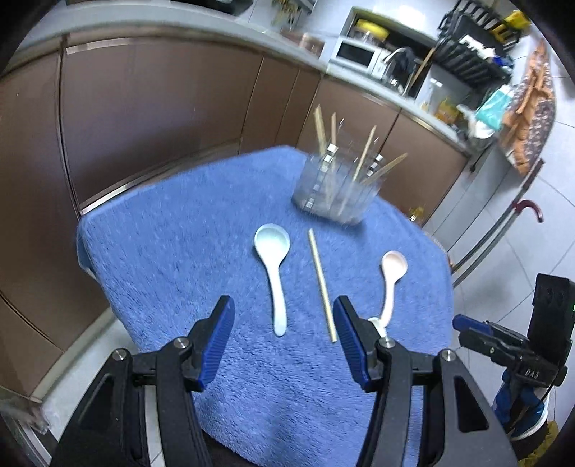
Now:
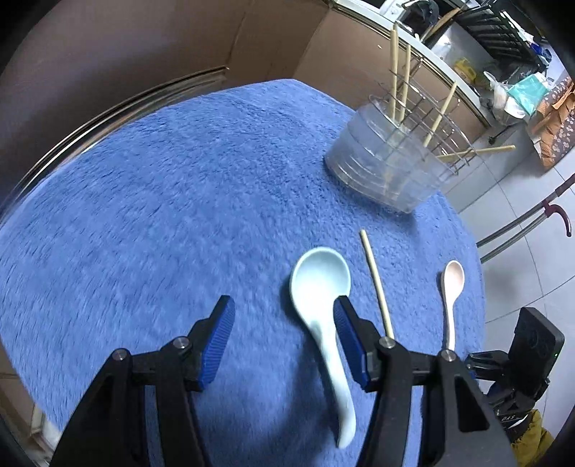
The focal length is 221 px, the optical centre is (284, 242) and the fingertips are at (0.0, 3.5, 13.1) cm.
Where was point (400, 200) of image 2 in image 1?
[344, 215]
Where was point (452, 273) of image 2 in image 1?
[392, 260]
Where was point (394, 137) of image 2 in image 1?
[324, 165]
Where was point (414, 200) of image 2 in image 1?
[356, 213]
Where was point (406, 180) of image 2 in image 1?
[345, 199]
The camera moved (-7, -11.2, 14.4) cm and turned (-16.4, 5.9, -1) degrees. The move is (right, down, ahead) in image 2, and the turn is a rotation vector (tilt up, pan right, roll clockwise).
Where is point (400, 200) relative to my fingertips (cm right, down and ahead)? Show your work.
In image 1: (344, 215)
Lens distortion: too large to triangulate
Estimated depth ~ 23.3 cm
Right of the camera ~ 13.7 cm
Down from the camera ~ -4.9 cm
From the fingertips = (right, down, depth) - fingertips = (13.7, -4.9, 23.3) - (0.0, 3.5, 13.1) = (13.7, -8.4, 10.2) cm
Would closing now pinch that exact spot? no
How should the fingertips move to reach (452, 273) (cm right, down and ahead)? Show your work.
In image 1: (392, 260)
Lens distortion: too large to triangulate
Estimated depth ~ 23.5 cm
Right of the camera ~ 22.9 cm
Down from the camera ~ 4.2 cm
From the fingertips = (right, down, depth) - fingertips = (22.9, 4.2, 23.5) - (0.0, 3.5, 13.1) = (22.9, 0.7, 10.4) cm
Would closing now pinch that exact spot? no
